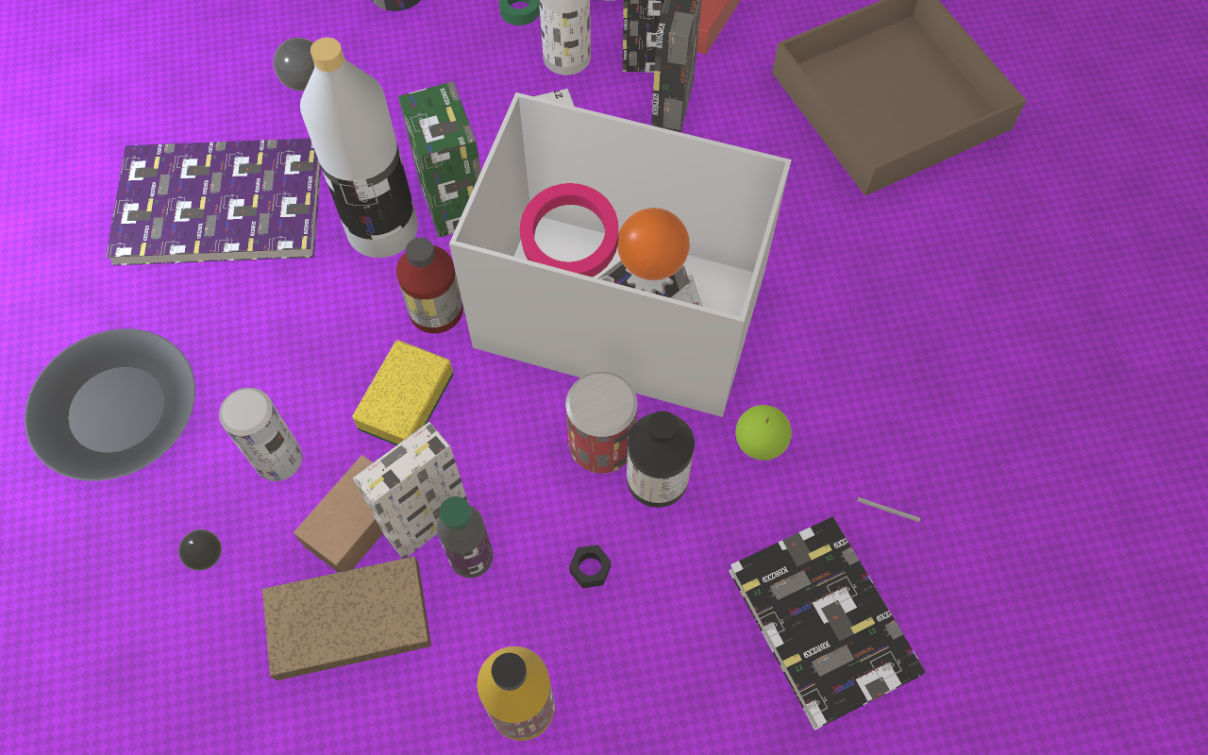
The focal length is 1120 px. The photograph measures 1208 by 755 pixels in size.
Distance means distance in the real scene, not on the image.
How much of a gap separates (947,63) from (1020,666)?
79.3 cm

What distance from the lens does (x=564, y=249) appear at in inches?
53.66

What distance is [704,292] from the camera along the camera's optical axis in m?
1.336

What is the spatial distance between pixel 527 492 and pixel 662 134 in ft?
1.344

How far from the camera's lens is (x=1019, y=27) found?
4.997ft

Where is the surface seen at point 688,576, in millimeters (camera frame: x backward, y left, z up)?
(-1185, -89, -210)

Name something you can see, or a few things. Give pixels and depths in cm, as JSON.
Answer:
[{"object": "box", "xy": [442, 152], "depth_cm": 123.7}, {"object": "can", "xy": [260, 433], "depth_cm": 112.6}]

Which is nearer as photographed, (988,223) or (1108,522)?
(1108,522)

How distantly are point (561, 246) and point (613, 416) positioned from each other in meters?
0.302

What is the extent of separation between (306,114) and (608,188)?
0.343m

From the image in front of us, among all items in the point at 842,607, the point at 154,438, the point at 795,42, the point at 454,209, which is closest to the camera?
the point at 842,607

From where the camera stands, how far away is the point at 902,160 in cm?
136.9

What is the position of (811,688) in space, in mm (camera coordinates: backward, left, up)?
(-1112, -205, -308)

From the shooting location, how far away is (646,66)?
4.855 ft

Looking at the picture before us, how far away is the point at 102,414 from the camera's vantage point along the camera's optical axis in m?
1.265

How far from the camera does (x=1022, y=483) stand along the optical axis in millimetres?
1230

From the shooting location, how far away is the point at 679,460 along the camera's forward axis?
1127mm

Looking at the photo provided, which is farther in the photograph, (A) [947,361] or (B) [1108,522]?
(A) [947,361]
